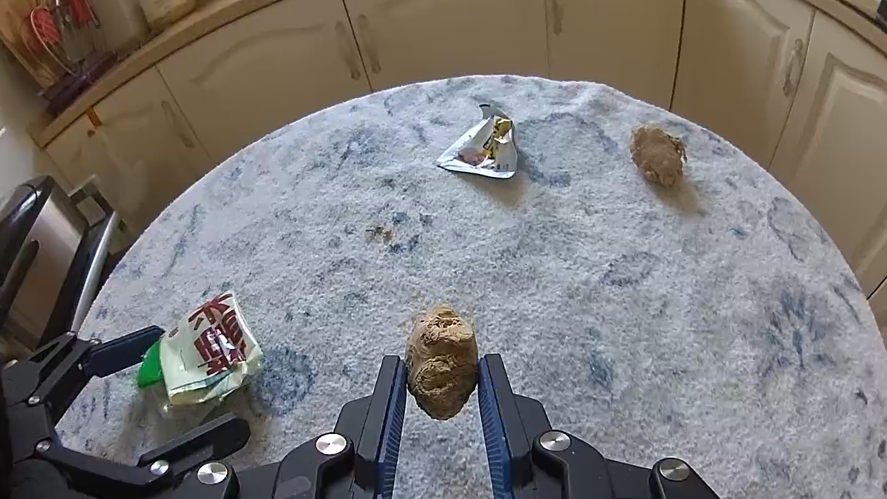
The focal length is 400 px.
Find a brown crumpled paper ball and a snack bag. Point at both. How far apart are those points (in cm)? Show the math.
Brown crumpled paper ball: pixel (441, 360), depth ≈ 11.3 cm
Snack bag: pixel (209, 357), depth ≈ 12.9 cm
Gap in the image plane ≈ 8.7 cm
Depth gap = 12.9 - 11.3 = 1.6 cm
Total distance = sqrt(gap in the image plane^2 + depth gap^2) = sqrt(8.7^2 + 1.6^2) = 8.8 cm
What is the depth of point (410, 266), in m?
0.198
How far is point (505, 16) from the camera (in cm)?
70.3
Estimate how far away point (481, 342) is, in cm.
16.5
